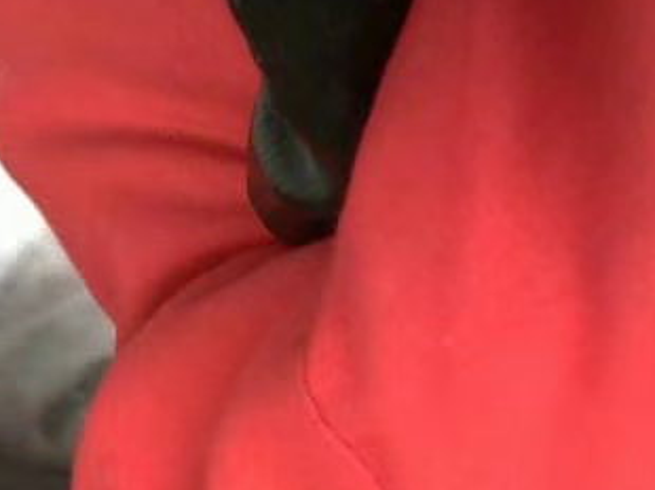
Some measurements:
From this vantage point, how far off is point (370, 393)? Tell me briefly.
Somewhere near 61 mm.
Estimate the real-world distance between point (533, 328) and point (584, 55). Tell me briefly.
Looks like 21 mm.
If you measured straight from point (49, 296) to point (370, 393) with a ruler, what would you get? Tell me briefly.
I get 640 mm.
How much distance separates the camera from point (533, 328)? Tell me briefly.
It's 57 mm away.
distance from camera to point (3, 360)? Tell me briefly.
Around 668 mm.
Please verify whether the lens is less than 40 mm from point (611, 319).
nope
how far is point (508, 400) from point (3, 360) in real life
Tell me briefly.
The distance is about 667 mm.
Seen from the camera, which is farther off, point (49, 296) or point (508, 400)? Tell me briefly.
Point (49, 296) is the more distant one.
